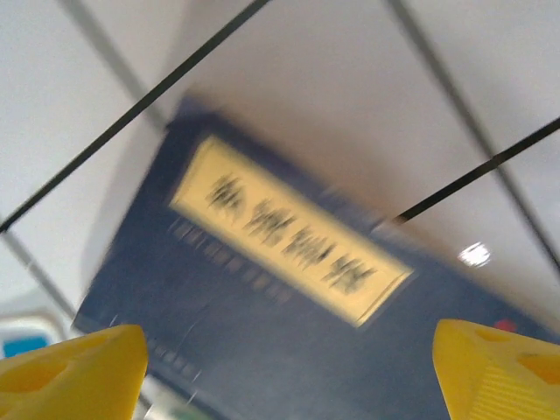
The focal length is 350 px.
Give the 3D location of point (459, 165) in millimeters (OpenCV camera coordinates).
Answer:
(70, -19, 133)

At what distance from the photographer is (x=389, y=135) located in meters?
0.13

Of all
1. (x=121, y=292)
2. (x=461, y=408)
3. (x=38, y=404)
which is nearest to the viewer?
(x=38, y=404)

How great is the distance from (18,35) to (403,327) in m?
0.20

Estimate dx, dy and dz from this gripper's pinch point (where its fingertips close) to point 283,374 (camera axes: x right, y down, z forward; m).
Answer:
(-0.001, 0.038, 0.062)

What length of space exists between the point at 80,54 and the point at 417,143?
0.14 m

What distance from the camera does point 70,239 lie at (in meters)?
0.17

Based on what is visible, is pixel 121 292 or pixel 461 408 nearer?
pixel 461 408

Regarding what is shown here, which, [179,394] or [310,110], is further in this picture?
[179,394]

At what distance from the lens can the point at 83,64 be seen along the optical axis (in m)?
0.14

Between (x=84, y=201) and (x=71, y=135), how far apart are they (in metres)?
0.03

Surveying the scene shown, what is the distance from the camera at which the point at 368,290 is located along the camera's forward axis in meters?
0.14

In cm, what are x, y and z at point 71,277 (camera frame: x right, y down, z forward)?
(-10.3, 3.2, 16.9)

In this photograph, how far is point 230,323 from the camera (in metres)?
0.15

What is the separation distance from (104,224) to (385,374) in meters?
0.14

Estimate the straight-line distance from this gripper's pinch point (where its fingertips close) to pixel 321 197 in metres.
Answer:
0.06

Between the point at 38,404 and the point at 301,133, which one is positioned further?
the point at 301,133

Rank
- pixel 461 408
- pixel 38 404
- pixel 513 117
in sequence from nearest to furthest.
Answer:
pixel 38 404 < pixel 461 408 < pixel 513 117

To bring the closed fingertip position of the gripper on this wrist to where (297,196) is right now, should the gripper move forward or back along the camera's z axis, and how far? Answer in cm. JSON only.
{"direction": "forward", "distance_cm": 4.1}

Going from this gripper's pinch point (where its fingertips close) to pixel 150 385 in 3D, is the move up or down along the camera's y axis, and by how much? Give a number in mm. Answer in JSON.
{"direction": "down", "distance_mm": 55}

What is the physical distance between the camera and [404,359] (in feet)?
0.47

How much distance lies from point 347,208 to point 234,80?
0.07 meters

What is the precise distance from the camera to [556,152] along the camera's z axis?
127 millimetres

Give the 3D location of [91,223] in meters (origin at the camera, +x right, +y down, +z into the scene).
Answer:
(-0.088, 0.005, 0.161)

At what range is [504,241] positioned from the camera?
0.14 metres

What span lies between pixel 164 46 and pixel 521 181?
15.0 centimetres

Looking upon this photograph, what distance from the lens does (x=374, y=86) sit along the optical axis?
0.13 m
